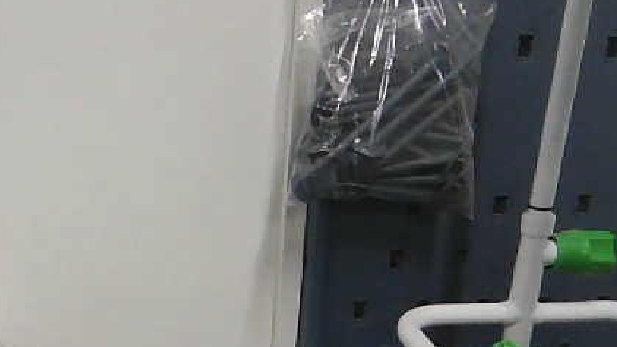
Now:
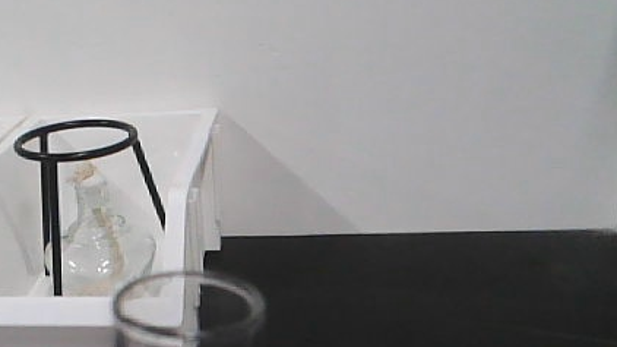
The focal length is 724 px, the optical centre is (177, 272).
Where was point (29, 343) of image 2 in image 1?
out of view
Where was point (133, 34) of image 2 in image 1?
out of view
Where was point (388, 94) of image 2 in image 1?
[111, 327]
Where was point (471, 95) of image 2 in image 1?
[166, 329]
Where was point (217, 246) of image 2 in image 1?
out of view
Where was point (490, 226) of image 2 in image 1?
out of view
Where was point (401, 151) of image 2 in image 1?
out of view
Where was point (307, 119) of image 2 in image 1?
[56, 343]
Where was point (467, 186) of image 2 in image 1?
out of view
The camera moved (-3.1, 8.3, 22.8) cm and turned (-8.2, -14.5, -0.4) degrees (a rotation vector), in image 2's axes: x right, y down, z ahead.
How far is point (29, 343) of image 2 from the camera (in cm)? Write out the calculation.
In image 1: out of view, so can't triangulate
Depth by eye ≈ 43.7 cm
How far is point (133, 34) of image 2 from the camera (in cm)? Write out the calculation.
In image 1: out of view, so can't triangulate
Depth by eye ≈ 55.9 cm
